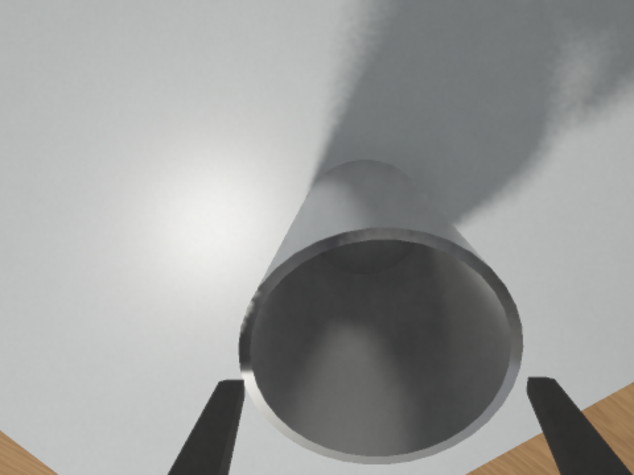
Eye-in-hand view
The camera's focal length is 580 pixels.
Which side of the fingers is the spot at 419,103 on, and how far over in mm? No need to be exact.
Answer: 18 mm to the right
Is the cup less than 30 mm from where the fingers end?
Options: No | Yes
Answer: No
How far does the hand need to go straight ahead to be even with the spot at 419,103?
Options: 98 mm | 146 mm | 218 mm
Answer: 98 mm
